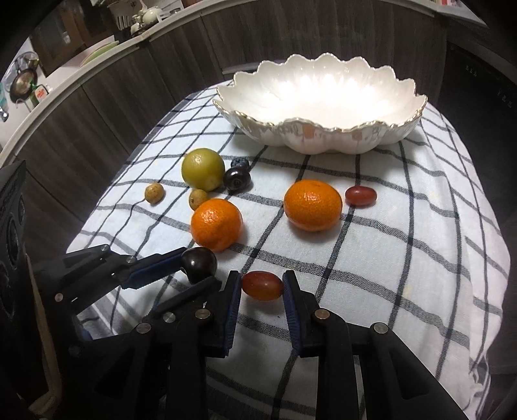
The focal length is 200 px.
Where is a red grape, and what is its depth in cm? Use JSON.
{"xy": [262, 286], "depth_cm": 11.4}
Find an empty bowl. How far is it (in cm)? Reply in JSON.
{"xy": [323, 129], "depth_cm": 14.0}
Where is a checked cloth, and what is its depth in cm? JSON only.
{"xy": [388, 258], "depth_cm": 13.4}
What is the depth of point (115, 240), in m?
0.209
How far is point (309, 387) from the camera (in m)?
0.098
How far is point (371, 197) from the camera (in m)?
0.156
